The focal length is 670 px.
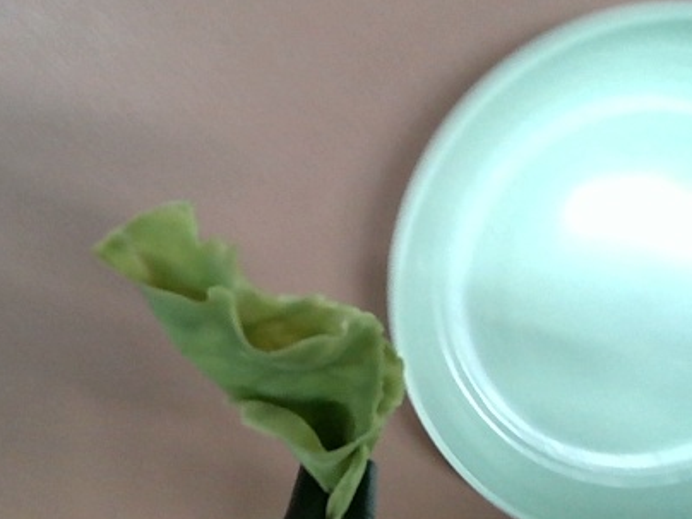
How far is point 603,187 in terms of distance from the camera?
243mm

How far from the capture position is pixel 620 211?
244 millimetres

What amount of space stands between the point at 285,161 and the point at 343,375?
14.3 centimetres

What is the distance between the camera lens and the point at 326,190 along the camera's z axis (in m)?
0.255

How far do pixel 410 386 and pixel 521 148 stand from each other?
95 millimetres

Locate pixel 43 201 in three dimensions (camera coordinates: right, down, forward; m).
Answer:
(-0.115, -0.022, 0.259)

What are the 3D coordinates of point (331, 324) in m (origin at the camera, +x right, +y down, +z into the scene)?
(-0.003, 0.013, 0.129)

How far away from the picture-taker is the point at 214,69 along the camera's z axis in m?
0.251

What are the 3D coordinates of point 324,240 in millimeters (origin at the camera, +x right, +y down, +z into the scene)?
(-8, -7, 258)

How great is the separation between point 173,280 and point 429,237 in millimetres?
126

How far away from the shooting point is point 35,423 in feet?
0.890

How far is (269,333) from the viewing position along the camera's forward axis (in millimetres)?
129

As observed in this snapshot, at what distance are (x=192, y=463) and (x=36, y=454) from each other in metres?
0.063

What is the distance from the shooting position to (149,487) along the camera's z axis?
0.273 m

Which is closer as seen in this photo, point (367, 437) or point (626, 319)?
point (367, 437)

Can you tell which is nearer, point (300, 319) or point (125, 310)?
point (300, 319)

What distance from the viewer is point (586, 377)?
0.251 metres

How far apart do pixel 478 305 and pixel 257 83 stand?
0.118 m

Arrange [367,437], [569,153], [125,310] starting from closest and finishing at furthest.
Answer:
[367,437] < [569,153] < [125,310]

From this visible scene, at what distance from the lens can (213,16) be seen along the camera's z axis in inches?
9.77

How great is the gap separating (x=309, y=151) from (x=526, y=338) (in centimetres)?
10.9

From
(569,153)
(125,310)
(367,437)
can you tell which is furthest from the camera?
(125,310)

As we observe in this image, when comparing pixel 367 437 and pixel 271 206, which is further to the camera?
pixel 271 206
